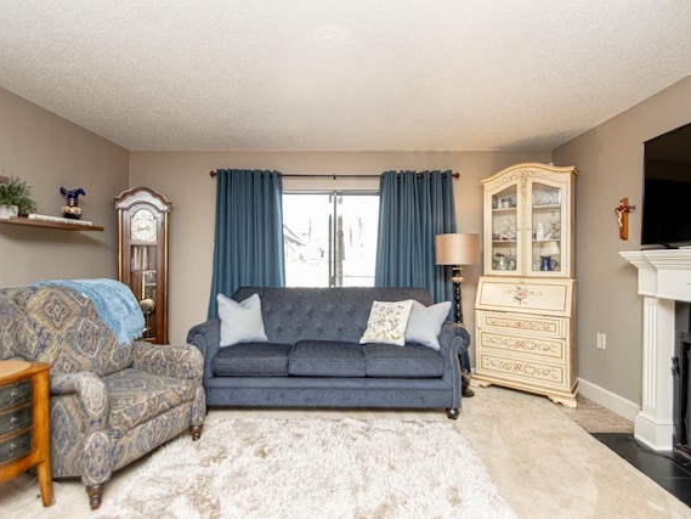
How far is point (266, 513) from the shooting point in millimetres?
1712

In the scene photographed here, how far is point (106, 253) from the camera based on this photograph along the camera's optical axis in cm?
373

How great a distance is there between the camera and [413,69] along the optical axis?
7.44 feet

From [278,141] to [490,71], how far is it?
2.17 metres

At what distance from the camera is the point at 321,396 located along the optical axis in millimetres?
2796

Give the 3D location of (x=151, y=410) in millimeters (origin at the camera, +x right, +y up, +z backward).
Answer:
(-1124, -874, -2088)

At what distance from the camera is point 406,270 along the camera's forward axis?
3817 mm

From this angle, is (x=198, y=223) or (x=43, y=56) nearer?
(x=43, y=56)

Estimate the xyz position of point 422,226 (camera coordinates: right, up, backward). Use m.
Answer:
(0.84, 0.36, -3.84)

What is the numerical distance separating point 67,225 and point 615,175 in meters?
4.53

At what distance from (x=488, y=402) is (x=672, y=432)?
1205mm

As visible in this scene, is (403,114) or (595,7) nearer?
(595,7)

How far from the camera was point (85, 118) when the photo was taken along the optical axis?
3173 millimetres

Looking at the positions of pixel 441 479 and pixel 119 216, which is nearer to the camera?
pixel 441 479

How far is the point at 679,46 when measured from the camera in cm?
195

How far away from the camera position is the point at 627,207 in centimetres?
275

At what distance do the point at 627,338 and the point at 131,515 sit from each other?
11.6 ft

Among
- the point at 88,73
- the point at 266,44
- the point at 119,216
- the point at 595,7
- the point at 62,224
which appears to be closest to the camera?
the point at 595,7

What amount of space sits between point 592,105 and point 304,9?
2.37 m

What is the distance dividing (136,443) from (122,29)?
2.25 meters

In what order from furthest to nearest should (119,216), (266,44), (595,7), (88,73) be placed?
(119,216), (88,73), (266,44), (595,7)

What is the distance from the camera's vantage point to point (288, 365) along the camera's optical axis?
281 cm

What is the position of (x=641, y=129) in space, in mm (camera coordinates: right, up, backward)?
(2283, 1000, -2654)
